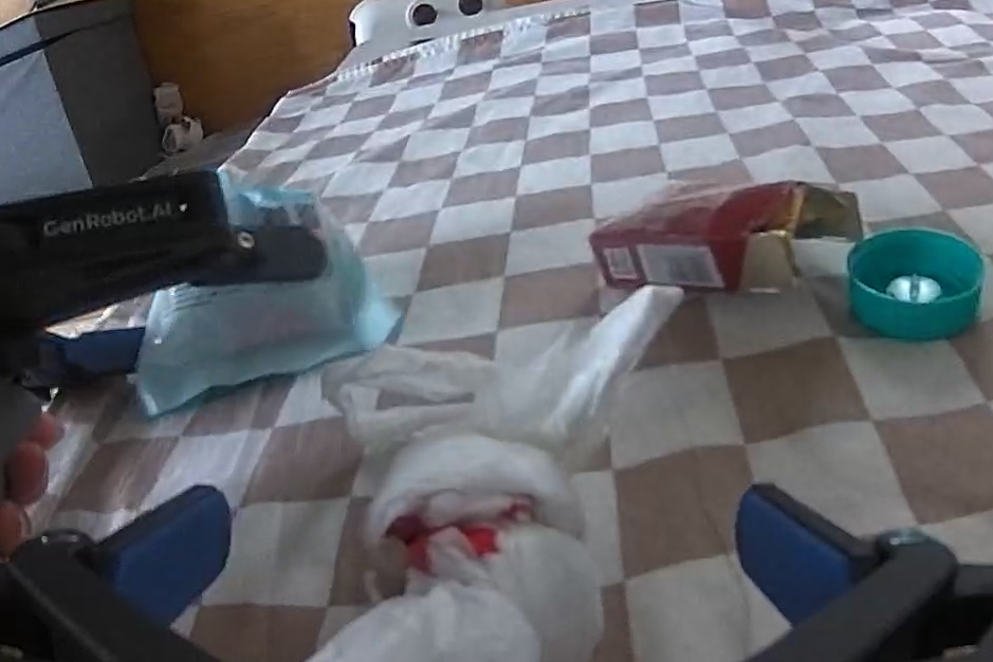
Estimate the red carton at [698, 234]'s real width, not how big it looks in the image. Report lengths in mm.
The red carton at [698, 234]: about 35 millimeters.
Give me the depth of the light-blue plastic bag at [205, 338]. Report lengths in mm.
It's about 294 millimeters away.
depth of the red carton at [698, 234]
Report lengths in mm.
I'd estimate 257 millimeters.
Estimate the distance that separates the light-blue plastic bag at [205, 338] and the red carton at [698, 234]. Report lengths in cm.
I get 18.9 centimeters.
